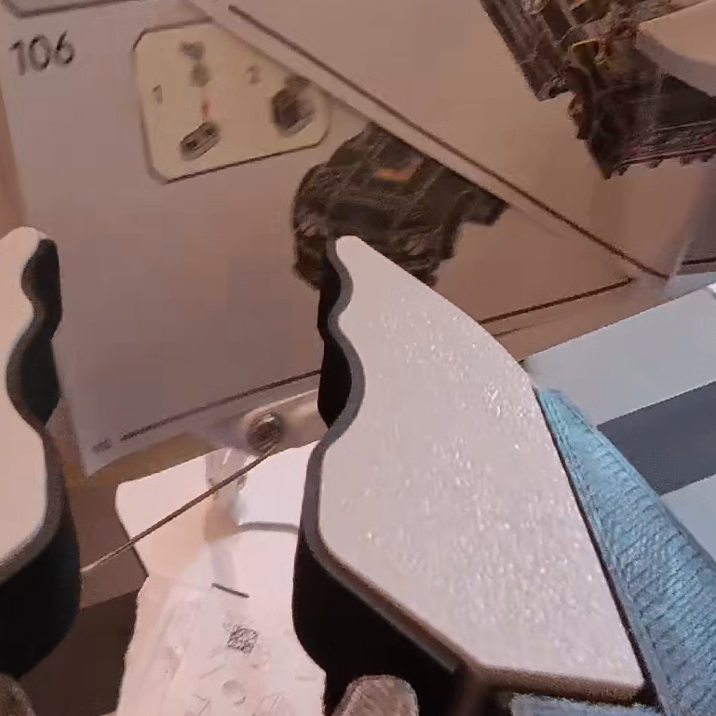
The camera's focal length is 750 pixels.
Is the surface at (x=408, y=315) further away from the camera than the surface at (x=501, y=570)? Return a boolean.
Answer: true
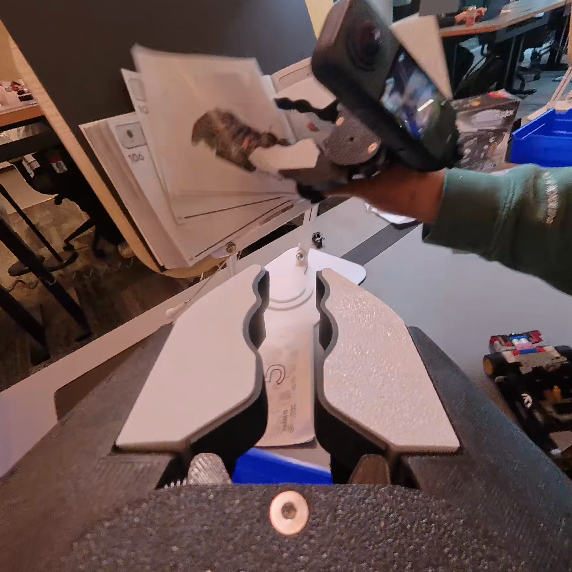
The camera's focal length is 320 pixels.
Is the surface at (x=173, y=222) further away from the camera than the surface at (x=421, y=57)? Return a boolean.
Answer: false
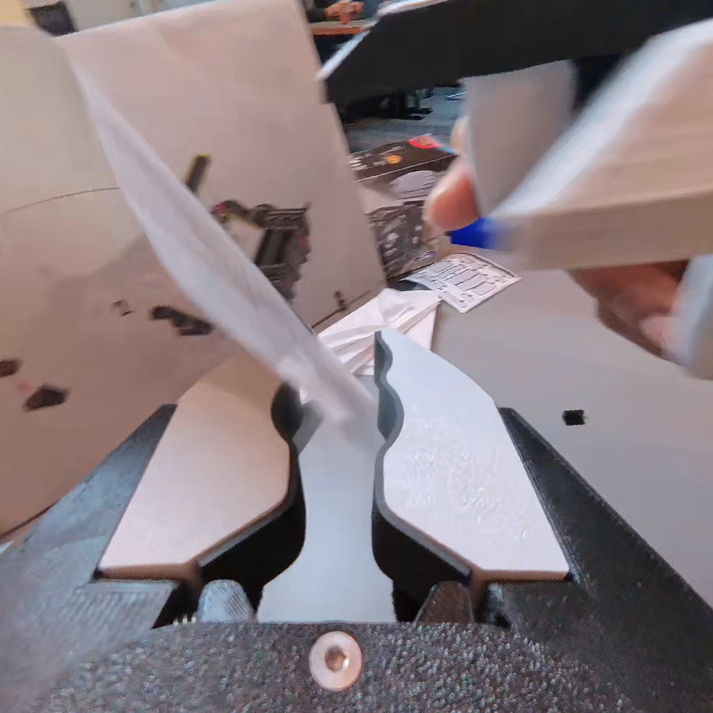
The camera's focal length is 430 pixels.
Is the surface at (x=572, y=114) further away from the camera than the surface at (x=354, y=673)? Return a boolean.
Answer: true
